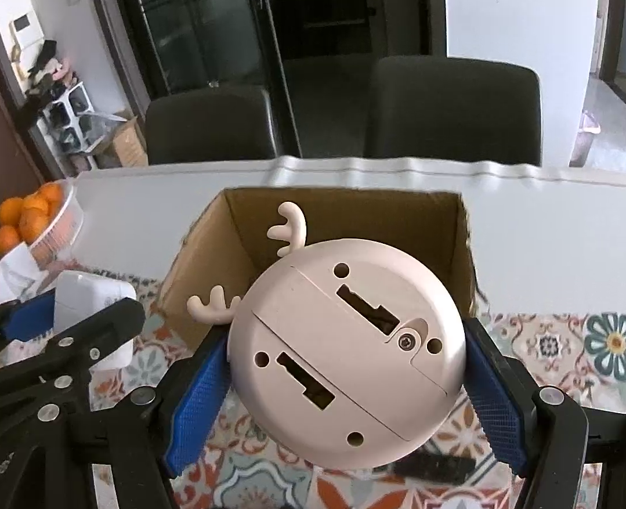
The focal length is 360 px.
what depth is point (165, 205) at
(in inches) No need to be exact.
25 inches
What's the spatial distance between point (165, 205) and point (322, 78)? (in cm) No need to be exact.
262 centimetres
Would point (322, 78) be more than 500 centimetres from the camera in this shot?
No
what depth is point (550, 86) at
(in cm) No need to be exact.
107 centimetres
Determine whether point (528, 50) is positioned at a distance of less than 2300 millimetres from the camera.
Yes
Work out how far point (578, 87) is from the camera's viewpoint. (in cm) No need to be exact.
102 centimetres
